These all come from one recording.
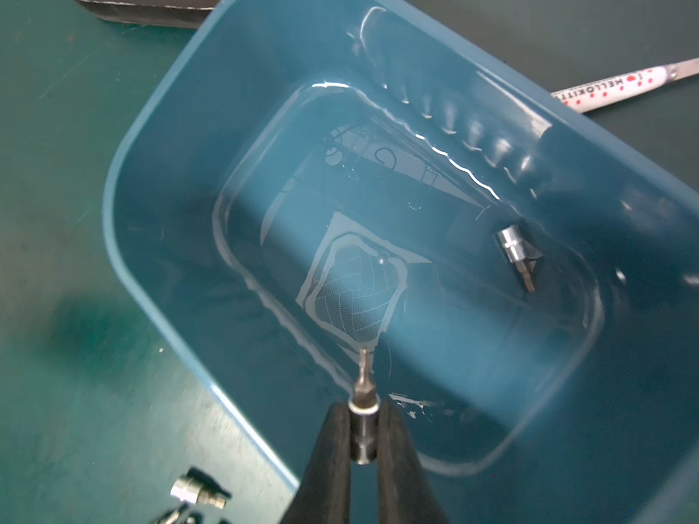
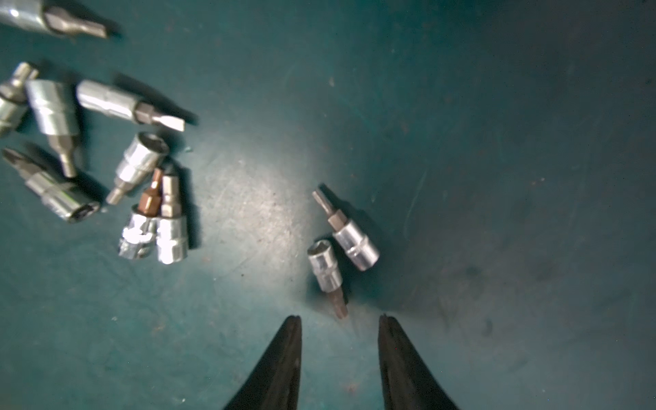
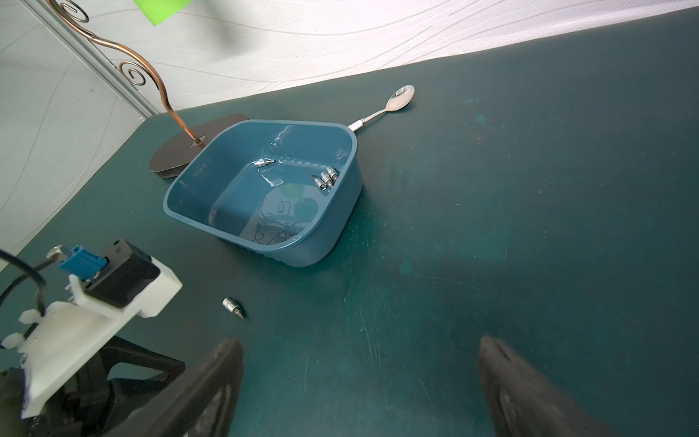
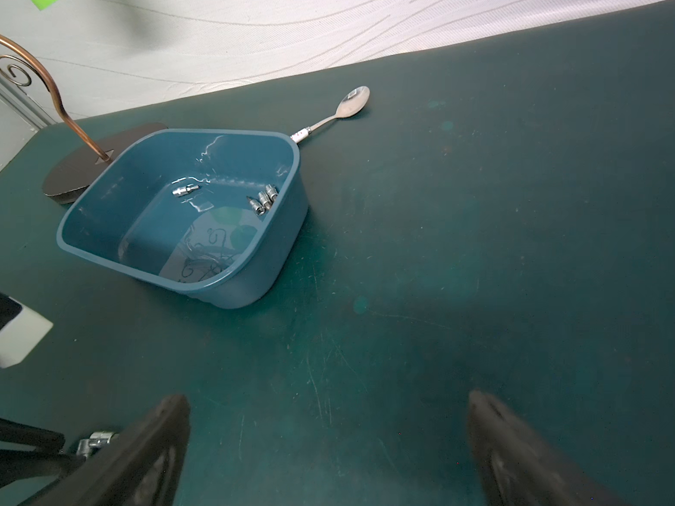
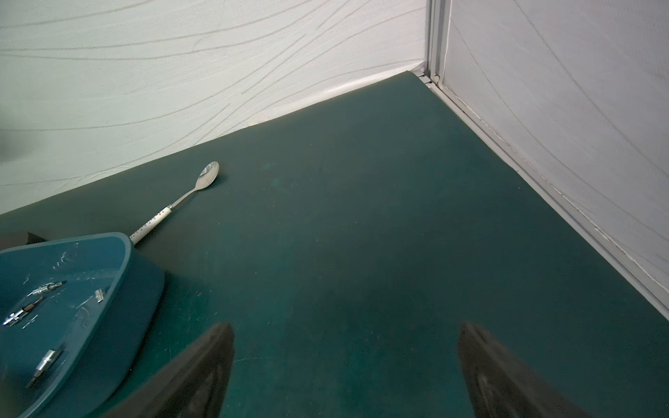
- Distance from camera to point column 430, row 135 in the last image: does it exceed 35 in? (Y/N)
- N
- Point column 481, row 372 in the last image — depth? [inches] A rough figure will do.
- 3 in
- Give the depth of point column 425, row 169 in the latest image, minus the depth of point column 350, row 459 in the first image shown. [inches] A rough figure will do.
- 10 in
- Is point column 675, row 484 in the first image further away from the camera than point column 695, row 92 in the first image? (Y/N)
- N
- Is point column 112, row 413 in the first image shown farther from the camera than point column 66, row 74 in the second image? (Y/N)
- Y
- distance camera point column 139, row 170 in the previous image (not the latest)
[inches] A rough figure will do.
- 14 in
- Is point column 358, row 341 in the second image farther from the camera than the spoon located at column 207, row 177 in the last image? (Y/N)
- N
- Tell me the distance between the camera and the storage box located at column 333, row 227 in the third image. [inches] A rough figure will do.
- 11 in
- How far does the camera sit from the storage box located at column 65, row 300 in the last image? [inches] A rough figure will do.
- 12 in
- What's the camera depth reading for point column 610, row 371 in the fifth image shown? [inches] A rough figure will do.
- 7 in
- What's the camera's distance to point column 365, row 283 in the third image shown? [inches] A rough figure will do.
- 10 in
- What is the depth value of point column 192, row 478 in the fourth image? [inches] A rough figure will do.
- 8 in
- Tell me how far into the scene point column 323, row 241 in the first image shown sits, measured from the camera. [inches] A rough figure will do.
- 7 in
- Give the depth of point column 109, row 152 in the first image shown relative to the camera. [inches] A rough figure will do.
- 9 in
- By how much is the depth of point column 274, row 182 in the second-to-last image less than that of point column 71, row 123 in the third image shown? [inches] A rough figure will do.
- 9 in
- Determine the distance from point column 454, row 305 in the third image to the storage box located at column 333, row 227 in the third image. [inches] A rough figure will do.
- 5 in
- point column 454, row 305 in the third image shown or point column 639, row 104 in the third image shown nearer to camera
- Point column 454, row 305 in the third image shown
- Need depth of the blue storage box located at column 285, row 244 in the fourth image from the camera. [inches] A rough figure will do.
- 11 in
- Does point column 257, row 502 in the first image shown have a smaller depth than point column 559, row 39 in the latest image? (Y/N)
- Y
